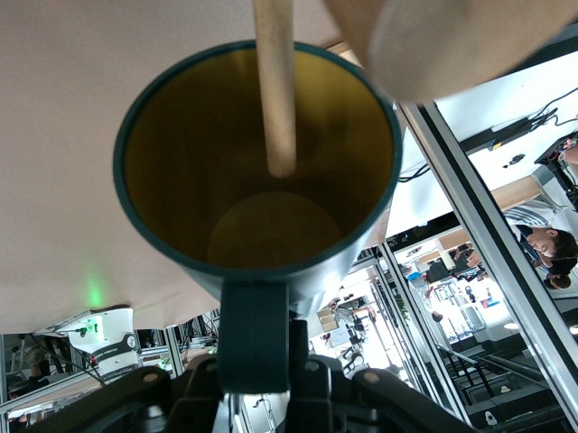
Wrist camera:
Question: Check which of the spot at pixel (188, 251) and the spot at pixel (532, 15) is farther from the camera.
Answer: the spot at pixel (188, 251)

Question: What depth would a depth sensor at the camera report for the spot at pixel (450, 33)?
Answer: 3.2 in

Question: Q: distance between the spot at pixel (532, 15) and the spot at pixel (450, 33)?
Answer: 0.8 in

